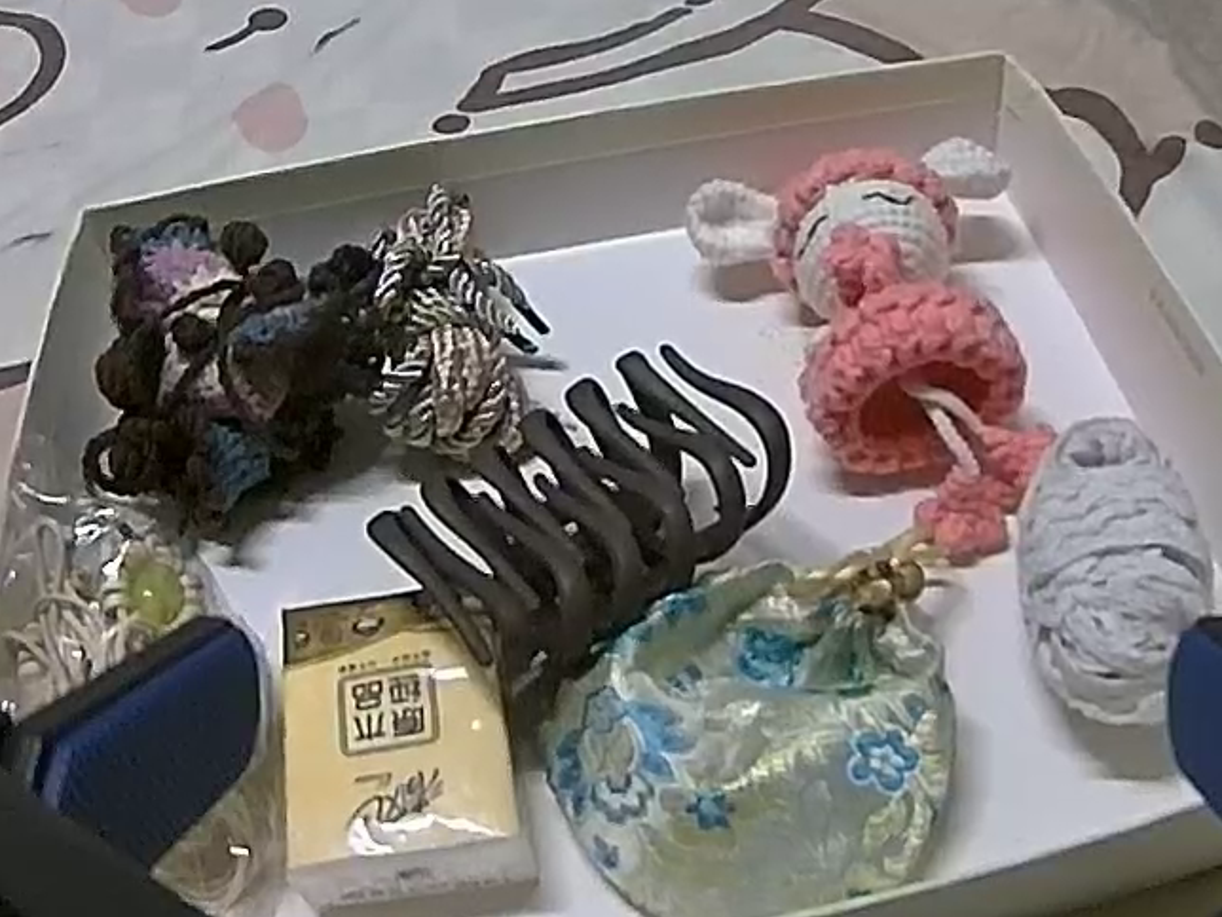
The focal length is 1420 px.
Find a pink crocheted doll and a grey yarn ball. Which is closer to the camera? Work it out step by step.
Pink crocheted doll: at (887, 331), depth ≈ 36.2 cm
Grey yarn ball: at (1114, 578), depth ≈ 30.6 cm
Comparison: 30.6 < 36.2
Closer to the camera: grey yarn ball
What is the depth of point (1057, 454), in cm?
34.7
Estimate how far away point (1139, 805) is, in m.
0.306
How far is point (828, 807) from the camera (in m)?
0.285
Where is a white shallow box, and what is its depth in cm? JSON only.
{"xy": [1192, 386], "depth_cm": 36.6}
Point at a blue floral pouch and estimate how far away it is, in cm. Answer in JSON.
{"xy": [754, 748], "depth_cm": 29.4}
